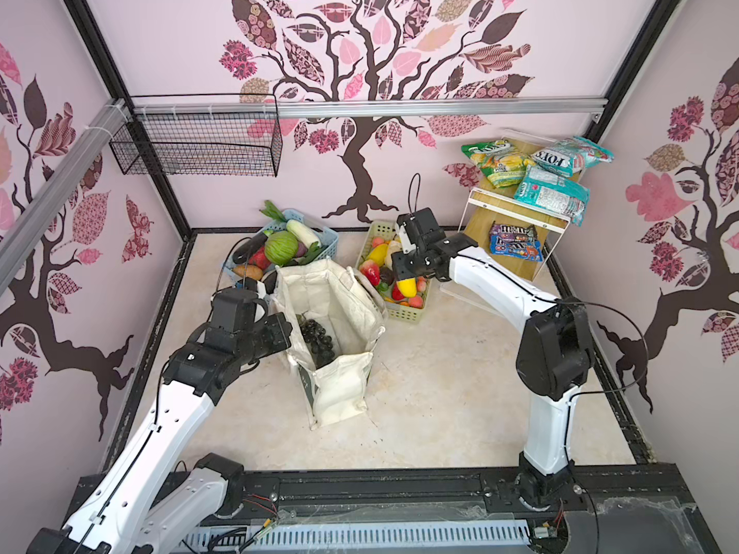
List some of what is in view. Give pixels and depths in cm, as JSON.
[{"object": "dark purple eggplant", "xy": [241, 255], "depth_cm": 104.6}, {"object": "green cabbage", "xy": [281, 245], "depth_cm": 103.7}, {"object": "yellow banana", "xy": [377, 255], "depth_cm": 110.3}, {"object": "white daikon radish", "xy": [307, 236], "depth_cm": 114.4}]
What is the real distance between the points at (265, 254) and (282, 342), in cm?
46.4
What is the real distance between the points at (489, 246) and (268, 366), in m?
0.635
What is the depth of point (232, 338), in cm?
55.2
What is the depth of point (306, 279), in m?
0.862
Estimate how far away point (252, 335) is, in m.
0.624
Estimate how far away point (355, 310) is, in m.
0.829
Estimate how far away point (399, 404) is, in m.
0.877
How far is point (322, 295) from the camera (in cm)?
92.8
